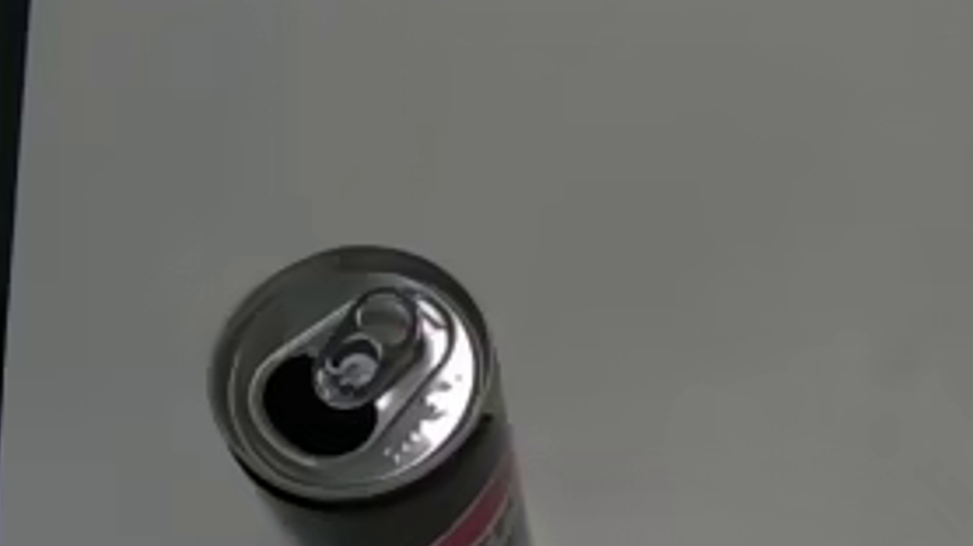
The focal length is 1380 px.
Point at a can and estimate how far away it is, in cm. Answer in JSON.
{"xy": [383, 460], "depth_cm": 24.0}
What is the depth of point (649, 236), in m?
0.38
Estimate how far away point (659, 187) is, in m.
0.39
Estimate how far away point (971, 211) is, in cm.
38.2
